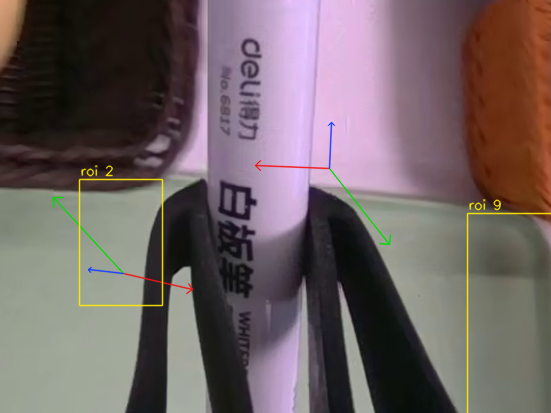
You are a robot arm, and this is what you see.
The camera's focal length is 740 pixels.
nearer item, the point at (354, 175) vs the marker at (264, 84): marker at (264, 84)
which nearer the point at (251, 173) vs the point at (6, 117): point at (251, 173)
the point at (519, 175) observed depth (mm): 450
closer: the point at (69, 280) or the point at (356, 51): point at (69, 280)
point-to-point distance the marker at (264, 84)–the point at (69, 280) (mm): 267
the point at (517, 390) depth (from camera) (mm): 479
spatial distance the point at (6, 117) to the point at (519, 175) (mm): 292
